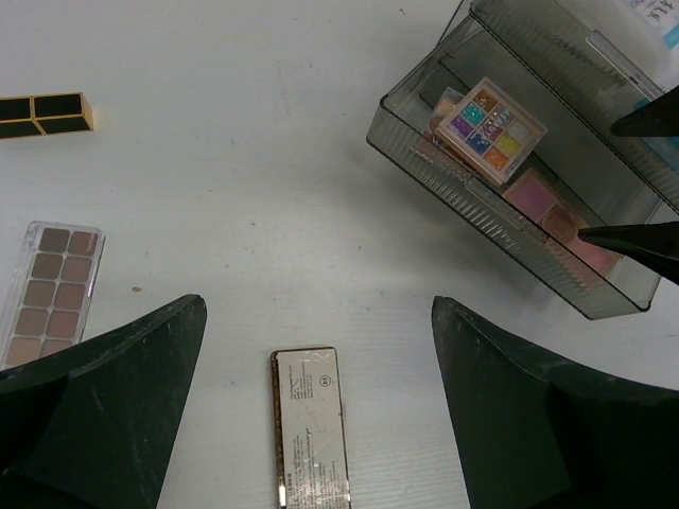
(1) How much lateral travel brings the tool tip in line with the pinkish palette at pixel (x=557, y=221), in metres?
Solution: 0.189 right
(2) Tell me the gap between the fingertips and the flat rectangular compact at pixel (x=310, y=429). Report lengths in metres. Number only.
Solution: 0.201
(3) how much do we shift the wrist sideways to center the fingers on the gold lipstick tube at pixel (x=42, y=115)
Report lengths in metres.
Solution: 0.225 left
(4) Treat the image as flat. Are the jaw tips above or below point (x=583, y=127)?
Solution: below
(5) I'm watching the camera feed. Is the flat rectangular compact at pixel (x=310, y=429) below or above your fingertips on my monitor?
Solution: below
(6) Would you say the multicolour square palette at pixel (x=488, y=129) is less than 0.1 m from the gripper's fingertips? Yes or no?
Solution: no
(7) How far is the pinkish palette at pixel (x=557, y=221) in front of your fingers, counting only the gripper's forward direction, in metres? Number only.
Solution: 0.158
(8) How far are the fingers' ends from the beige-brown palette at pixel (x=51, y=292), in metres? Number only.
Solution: 0.259
